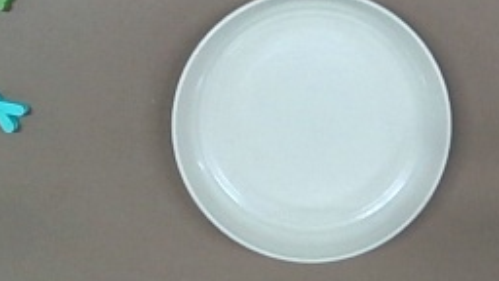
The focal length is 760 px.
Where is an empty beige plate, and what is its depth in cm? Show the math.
Pixel: (312, 125)
Opposite edges: (172, 125), (451, 125)
Apparent size = 451 − 172 = 279 px
Real size ≈ 19.8 cm
Distance = focal length × real size ÷ apparent size = 760 × 19.8 ÷ 279 = 53.9 cm
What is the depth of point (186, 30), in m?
0.55
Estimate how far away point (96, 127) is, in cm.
56.1
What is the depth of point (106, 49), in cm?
55.5
